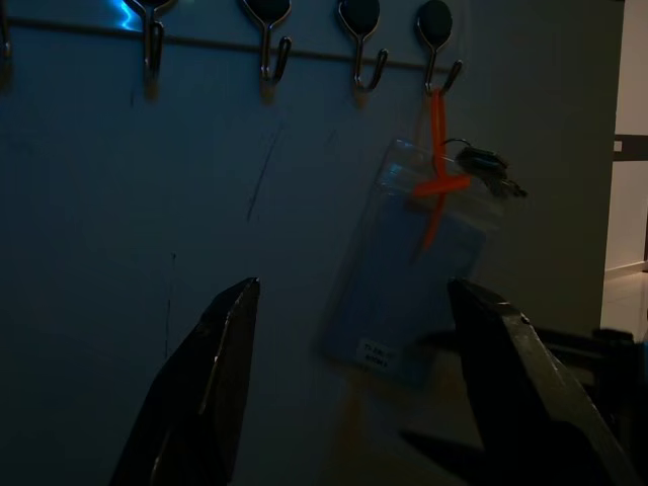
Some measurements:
Question: Identify the one closer to the camera: point column 334, row 307 or point column 167, row 366.
Answer: point column 167, row 366

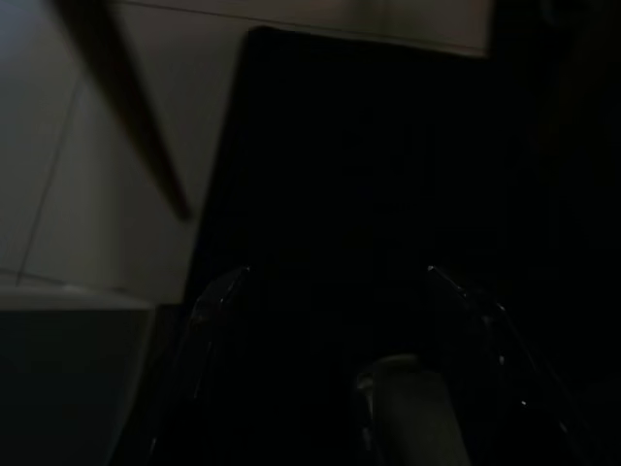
Question: Identify the one closer to the camera: point column 88, row 50 or point column 10, row 78.
Answer: point column 88, row 50

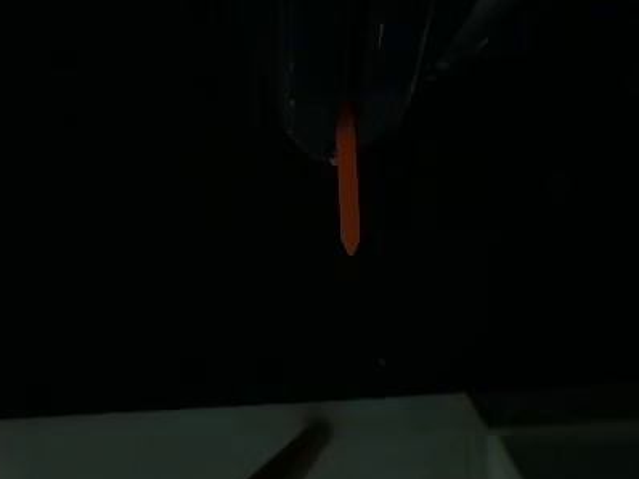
Question: Identify the one closer to the camera: point column 487, row 439 or point column 355, row 126.
Answer: point column 355, row 126

